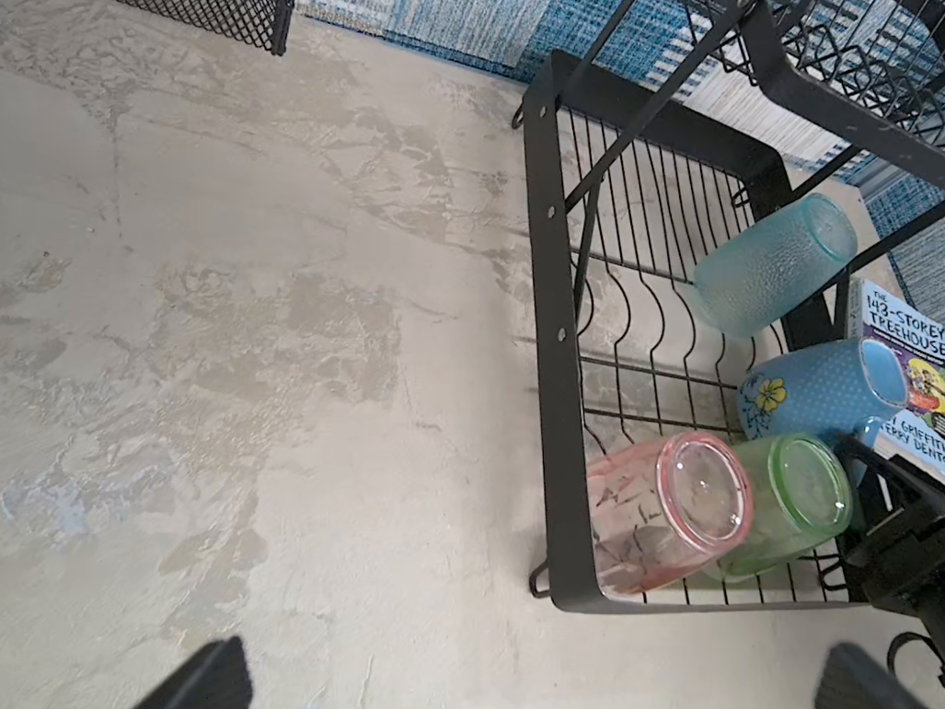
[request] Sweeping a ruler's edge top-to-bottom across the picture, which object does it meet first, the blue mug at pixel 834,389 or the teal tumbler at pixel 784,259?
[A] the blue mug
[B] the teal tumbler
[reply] B
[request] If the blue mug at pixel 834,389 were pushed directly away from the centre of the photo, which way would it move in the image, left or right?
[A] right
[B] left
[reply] A
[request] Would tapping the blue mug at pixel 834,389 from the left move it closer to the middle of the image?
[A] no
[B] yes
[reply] A
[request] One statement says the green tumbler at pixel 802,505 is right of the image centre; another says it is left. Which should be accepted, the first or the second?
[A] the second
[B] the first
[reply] B
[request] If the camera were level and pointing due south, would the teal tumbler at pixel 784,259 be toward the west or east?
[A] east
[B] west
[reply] B
